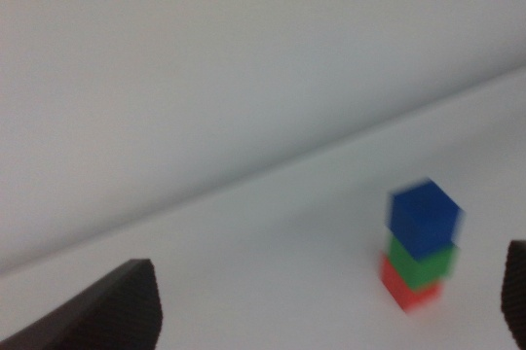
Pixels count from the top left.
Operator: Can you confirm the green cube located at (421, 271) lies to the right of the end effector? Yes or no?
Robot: yes
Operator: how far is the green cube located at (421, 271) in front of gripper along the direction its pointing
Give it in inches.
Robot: 11.0
